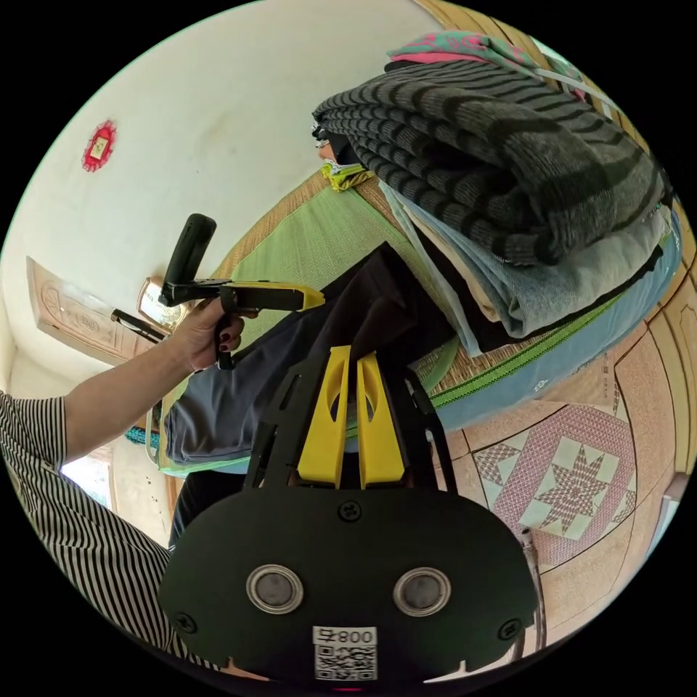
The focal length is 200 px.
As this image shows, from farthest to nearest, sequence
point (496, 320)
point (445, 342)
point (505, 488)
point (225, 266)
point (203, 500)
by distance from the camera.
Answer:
point (225, 266) → point (505, 488) → point (203, 500) → point (445, 342) → point (496, 320)

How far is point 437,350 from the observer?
219mm

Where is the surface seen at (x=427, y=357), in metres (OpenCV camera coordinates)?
(0.087, 0.002, 0.223)

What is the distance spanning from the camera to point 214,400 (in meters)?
0.431

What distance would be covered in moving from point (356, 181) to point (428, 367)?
1.683ft

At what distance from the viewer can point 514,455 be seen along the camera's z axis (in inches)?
21.18

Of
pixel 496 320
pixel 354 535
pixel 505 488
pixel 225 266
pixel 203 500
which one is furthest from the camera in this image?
pixel 225 266

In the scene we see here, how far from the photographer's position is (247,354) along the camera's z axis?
405 millimetres

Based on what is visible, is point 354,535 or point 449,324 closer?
point 354,535

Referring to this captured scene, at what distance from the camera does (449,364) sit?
21.0 cm

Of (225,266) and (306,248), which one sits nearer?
(306,248)

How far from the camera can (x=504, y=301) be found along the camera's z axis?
0.412 ft

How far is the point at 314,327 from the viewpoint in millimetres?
314

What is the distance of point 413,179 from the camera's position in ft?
0.392

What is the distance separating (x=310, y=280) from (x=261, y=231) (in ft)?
1.693

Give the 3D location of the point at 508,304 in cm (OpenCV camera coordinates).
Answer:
(11.8, -3.8, 12.2)

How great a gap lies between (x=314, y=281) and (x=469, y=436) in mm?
728

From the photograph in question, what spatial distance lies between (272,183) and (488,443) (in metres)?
1.301

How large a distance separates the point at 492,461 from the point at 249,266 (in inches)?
42.81

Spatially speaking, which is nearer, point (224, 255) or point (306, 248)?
point (306, 248)

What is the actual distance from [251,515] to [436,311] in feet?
0.798

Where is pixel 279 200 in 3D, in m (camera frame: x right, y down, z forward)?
(-0.303, -0.659, 0.686)

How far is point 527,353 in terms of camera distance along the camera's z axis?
165 mm
